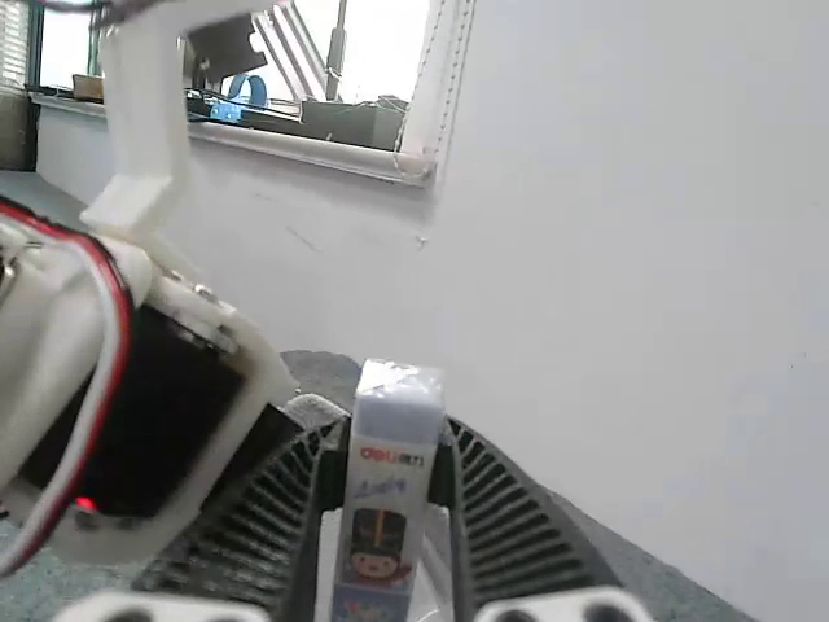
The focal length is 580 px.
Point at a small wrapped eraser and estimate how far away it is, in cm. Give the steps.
Position in the image: (389, 506)
Edges: (346, 489), (428, 499)
Apparent size = √((428 − 346)² + (499 − 489)²) = 83 px
Real size ≈ 1.7 cm
Depth = focal length × real size / apparent size = 580 × 1.7 / 83 = 11.9 cm
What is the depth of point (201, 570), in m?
0.080
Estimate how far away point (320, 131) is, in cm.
87.6
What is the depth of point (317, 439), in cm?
11.5
